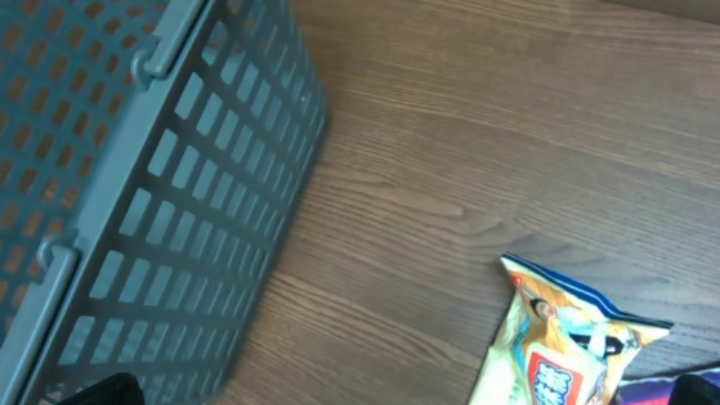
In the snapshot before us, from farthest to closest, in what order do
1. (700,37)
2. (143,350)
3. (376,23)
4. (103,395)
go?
(376,23)
(700,37)
(143,350)
(103,395)

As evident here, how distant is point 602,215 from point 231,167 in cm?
32.0

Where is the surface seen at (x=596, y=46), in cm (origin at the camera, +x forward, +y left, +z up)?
(48.6, -23.5, 15.5)

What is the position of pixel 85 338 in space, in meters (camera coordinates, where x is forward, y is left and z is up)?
(0.270, 0.145, -0.072)

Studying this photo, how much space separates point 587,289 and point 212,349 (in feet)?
0.99

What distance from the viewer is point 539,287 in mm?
370

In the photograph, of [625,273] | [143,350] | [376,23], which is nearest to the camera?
[143,350]

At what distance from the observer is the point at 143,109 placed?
0.25 m

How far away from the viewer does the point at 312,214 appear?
51.1 cm

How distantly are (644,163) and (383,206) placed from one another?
0.25 m

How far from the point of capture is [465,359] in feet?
1.41

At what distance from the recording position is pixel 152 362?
0.33m

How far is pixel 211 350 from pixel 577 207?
0.34 metres

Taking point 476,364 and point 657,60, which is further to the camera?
point 657,60

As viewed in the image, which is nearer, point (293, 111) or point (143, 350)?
point (143, 350)

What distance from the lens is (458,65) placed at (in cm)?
52.1

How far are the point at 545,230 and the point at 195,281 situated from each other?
299 millimetres

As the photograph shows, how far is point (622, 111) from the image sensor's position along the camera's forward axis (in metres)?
0.46

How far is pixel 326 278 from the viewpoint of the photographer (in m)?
0.49

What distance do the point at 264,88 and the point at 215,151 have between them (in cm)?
6.6

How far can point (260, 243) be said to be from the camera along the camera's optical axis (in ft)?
1.42

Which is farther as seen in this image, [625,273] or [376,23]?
[376,23]

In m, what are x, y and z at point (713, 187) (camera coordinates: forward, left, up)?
(0.416, -0.311, 0.013)
